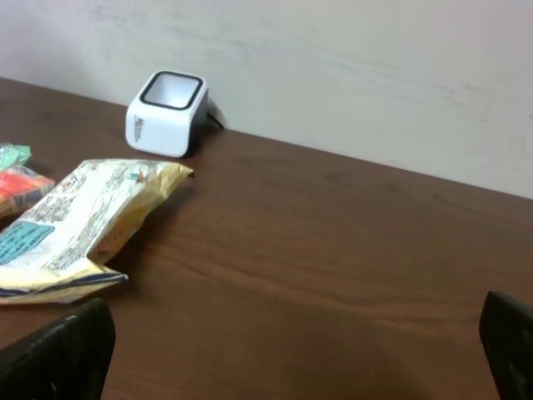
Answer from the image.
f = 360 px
[INFO] required lateral move for the packet near [36, 266]: left
[INFO] the small white scanner near [167, 111] left/right of gripper: left
[INFO] the packet near [36, 266] along-axis offset from the fingertips (millimeters): 131
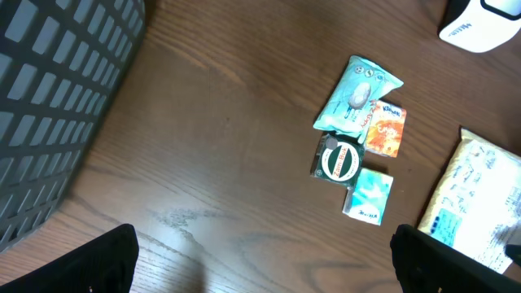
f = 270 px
[INFO] required lateral move for the grey basket near [71, 40]: left
[INFO] the small orange packet near [387, 121] left/right of gripper: right
[INFO] the grey basket near [71, 40] along-axis offset from the fingertips (millimeters): 153
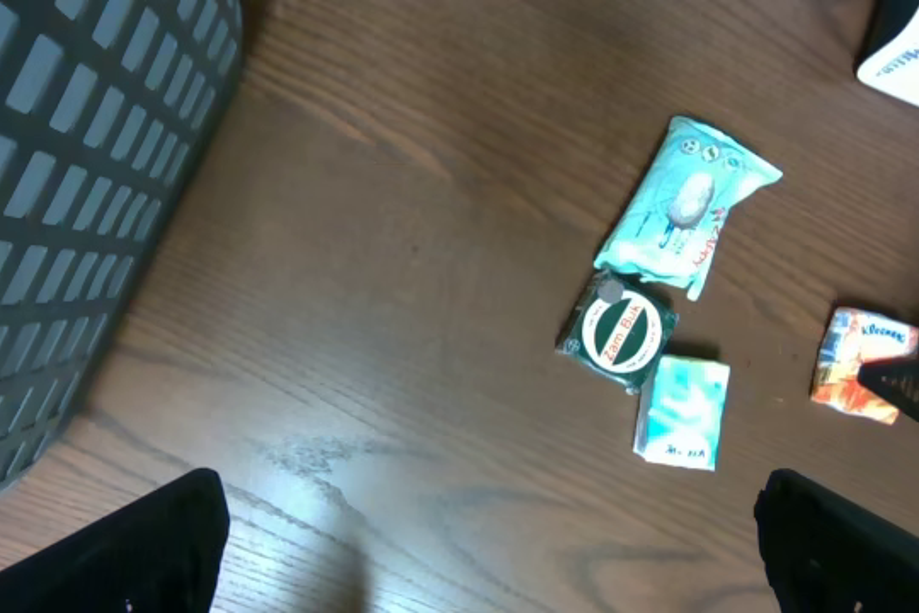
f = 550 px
[INFO] required lateral move for the grey basket near [87, 84]: left
[INFO] the snack bag near [867, 338] left/right of gripper: right
[INFO] the snack bag near [867, 338] along-axis offset from the fingertips (millimeters): 285
